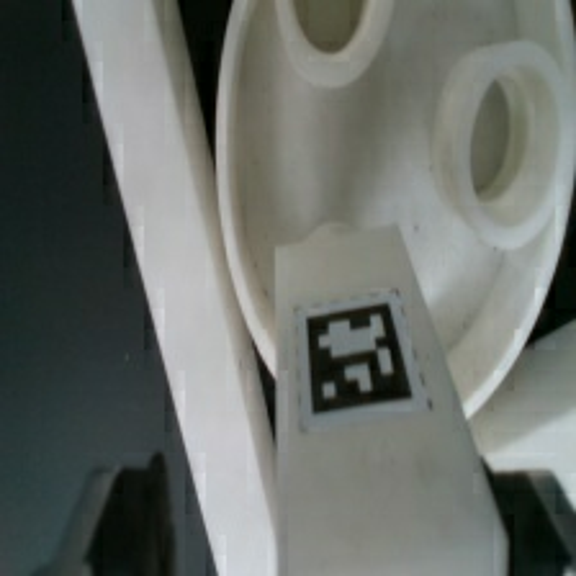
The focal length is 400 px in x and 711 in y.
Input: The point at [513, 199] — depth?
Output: 12.7cm
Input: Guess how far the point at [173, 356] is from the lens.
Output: 12.4cm
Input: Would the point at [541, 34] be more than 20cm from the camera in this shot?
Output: No
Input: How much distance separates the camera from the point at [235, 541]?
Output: 13.4cm
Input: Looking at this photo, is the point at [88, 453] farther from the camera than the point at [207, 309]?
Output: Yes
